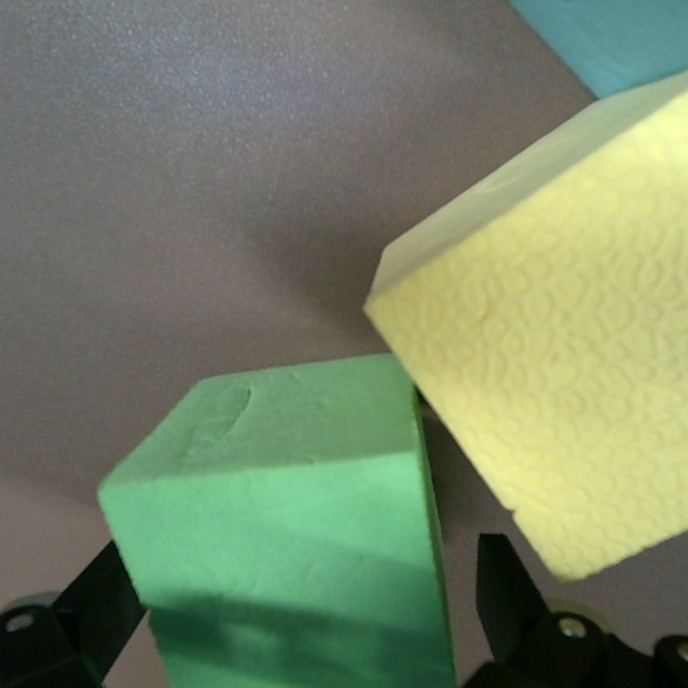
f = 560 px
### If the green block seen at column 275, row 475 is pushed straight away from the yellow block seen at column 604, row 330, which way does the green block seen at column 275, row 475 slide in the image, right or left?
left

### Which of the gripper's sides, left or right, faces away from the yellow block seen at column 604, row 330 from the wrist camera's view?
left

